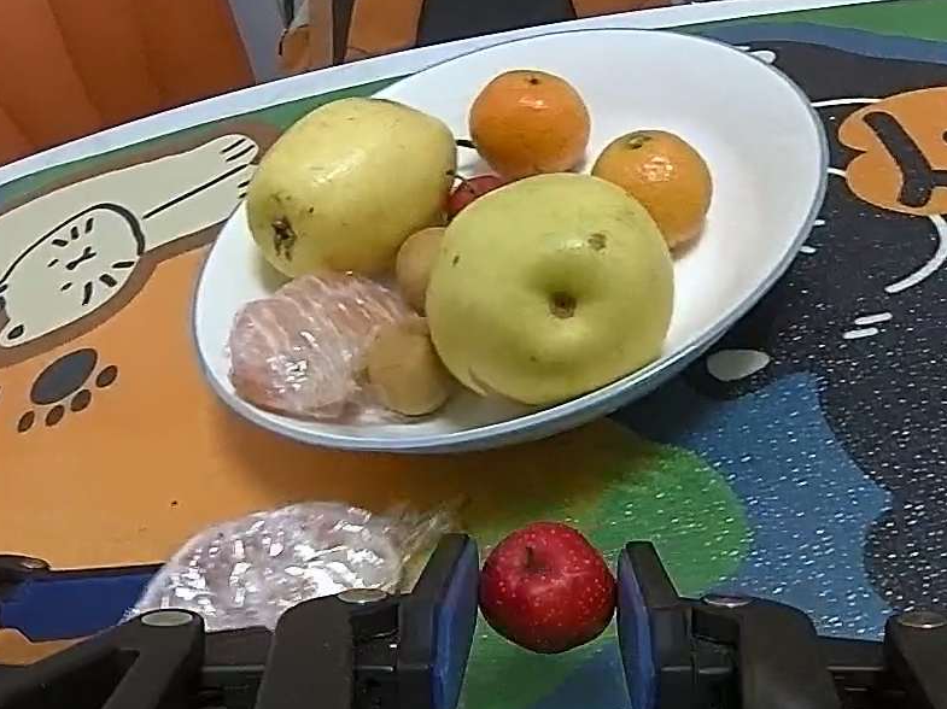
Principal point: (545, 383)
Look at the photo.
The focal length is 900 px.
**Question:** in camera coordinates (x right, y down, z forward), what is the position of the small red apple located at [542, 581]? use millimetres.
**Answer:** (-2, 35, 128)

